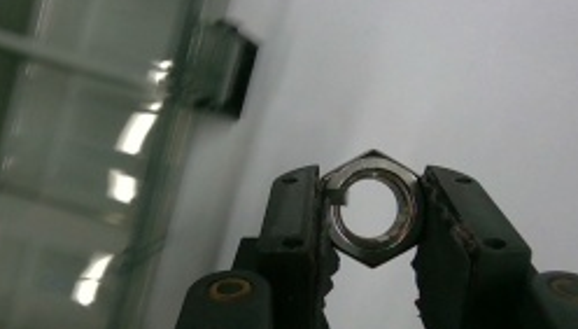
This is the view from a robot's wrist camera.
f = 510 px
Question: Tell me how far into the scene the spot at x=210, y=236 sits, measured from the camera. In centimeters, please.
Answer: 17.4 centimeters

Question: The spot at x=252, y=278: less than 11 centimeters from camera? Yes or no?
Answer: yes

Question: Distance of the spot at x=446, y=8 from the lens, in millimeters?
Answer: 168 millimeters

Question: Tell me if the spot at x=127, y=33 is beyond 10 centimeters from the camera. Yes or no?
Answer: yes

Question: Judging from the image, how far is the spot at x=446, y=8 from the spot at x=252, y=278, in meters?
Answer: 0.131 meters

